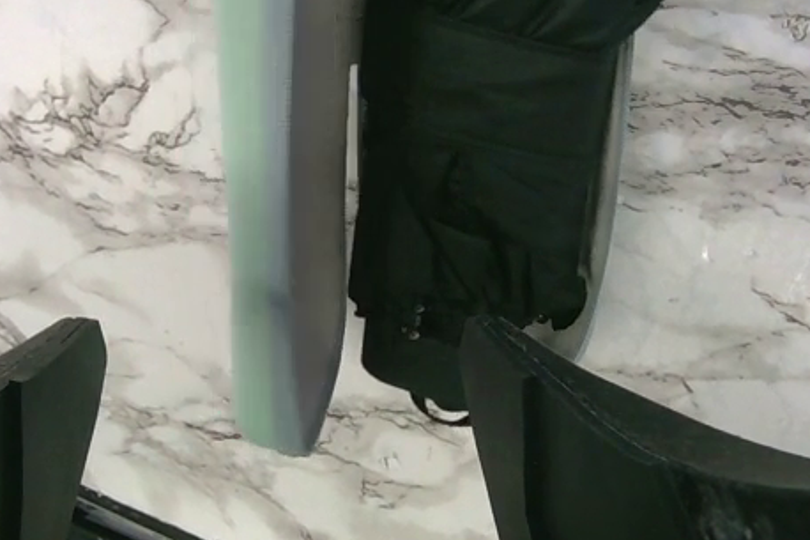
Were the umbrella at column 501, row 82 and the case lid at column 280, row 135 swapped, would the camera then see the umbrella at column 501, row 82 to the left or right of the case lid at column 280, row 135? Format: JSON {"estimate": "left"}
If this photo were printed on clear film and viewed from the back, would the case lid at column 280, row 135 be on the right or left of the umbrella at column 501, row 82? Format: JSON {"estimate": "right"}
